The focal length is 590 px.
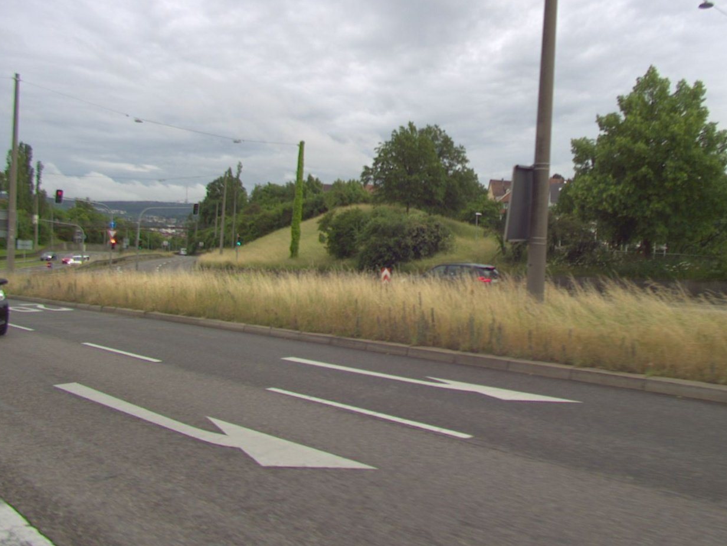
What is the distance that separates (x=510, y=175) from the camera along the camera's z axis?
1193 centimetres

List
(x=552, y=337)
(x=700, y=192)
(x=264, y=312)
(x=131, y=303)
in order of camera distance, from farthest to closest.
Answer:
(x=700, y=192) > (x=131, y=303) > (x=264, y=312) > (x=552, y=337)

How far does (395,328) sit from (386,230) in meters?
31.8

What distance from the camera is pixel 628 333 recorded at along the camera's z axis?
853 centimetres

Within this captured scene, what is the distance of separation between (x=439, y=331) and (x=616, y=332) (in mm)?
3035

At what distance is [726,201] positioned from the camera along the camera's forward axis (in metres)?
27.0

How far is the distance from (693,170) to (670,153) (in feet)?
4.21

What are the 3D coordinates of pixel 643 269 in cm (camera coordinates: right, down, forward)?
(1417, -15, 2871)

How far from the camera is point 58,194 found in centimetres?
4644

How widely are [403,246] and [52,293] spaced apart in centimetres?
2329

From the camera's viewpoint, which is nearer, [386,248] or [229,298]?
[229,298]

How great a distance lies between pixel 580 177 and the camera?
77066 mm

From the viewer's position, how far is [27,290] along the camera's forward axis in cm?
2582

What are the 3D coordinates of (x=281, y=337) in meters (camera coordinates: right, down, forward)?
(-1.67, 1.27, 12.43)

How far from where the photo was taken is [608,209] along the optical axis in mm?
27581

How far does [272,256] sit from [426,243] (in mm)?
19343

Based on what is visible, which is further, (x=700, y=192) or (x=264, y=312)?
(x=700, y=192)

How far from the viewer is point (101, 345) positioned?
11.0m

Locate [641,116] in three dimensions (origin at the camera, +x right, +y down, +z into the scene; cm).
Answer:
(1381, -752, 2793)

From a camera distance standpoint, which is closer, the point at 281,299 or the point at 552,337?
the point at 552,337

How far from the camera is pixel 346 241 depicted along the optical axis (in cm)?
4633

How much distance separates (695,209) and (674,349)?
2425 cm

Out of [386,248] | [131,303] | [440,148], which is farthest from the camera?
[440,148]
